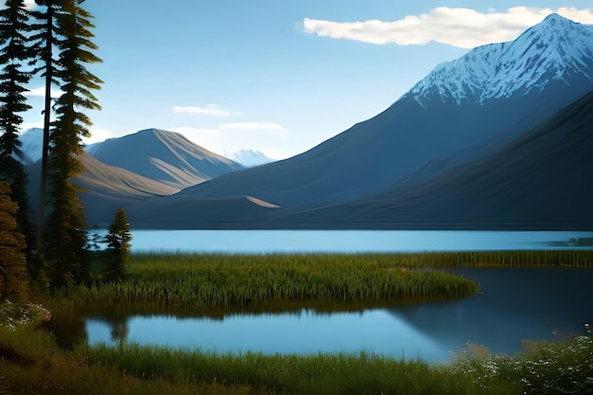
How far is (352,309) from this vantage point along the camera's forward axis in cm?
3962

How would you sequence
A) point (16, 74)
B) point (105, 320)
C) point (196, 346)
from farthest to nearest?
point (16, 74) → point (105, 320) → point (196, 346)

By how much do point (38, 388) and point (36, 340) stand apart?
8873mm

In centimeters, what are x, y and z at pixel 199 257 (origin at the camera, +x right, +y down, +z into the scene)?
(-1015, 624, 6306)

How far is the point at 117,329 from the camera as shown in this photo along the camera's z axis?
108ft

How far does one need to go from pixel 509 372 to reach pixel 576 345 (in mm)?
2728

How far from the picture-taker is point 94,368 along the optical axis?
19.4 meters

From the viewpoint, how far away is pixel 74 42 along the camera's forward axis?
42000 mm

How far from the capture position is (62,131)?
4178cm

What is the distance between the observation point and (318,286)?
44.1m

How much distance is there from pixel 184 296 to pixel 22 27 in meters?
21.2

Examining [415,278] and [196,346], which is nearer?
[196,346]

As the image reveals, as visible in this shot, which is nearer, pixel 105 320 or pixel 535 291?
pixel 105 320

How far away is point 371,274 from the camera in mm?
49469

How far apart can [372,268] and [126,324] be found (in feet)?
85.7

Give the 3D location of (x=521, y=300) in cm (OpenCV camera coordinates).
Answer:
(1710, 785, 4584)

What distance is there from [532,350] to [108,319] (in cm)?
2355

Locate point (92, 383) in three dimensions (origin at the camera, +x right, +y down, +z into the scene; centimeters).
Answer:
(-562, 511, 1659)

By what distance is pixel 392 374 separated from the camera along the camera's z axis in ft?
61.0

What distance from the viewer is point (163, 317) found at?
117ft

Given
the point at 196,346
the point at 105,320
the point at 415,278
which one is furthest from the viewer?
the point at 415,278

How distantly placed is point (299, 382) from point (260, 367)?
7.60ft

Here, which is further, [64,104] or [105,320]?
[64,104]
